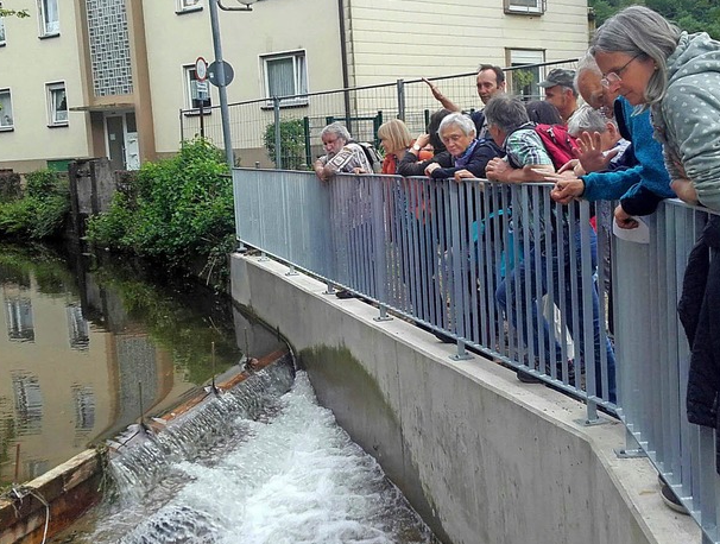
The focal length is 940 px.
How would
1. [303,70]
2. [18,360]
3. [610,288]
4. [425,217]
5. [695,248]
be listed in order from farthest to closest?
[303,70] → [18,360] → [425,217] → [610,288] → [695,248]

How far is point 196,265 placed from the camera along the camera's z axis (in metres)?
15.0

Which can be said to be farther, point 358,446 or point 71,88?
point 71,88

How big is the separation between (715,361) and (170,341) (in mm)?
8918

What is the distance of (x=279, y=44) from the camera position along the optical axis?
70.0ft

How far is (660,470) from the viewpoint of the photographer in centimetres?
324

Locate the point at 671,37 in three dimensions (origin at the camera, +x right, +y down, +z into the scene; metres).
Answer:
(0.92, -0.69, 2.76)

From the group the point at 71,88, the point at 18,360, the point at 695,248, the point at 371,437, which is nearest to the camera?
the point at 695,248

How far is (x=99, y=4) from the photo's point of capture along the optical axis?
2624cm

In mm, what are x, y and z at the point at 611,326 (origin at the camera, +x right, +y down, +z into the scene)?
(1073, 231, 4010)

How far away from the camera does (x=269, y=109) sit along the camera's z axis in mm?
16789

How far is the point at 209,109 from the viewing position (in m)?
21.0

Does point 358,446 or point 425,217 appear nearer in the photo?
point 425,217

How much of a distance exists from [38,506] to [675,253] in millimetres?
4294

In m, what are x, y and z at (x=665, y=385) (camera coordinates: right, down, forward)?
(1.04, 0.39, 3.20)

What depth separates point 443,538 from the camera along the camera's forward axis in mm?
5505

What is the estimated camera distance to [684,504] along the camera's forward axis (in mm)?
2982

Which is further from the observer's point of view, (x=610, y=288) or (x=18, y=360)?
(x=18, y=360)

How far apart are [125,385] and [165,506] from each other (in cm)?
292

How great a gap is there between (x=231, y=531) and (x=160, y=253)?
36.0 ft

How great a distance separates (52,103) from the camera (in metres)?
28.8

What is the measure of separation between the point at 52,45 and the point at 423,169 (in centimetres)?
2469

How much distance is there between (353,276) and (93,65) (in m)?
21.5
